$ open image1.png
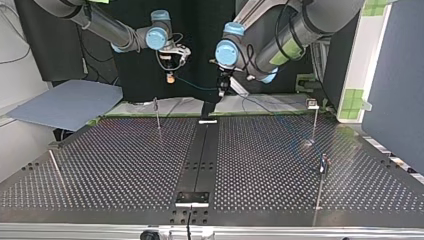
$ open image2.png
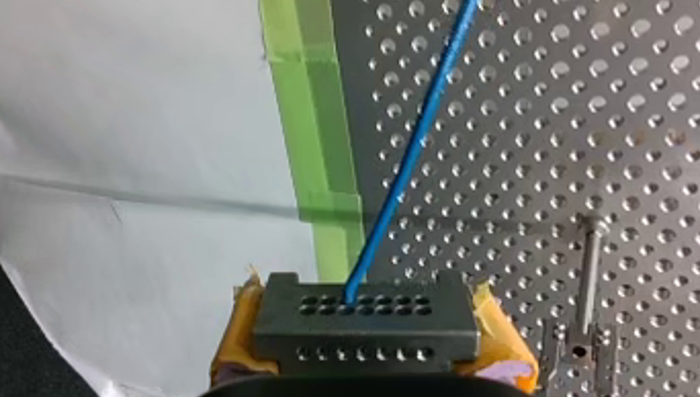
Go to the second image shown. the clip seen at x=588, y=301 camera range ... 30.5 cm
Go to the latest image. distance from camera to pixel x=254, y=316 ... 12.4 cm
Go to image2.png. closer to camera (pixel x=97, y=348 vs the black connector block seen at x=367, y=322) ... the black connector block seen at x=367, y=322
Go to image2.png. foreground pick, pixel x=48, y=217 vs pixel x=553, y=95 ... pixel x=553, y=95
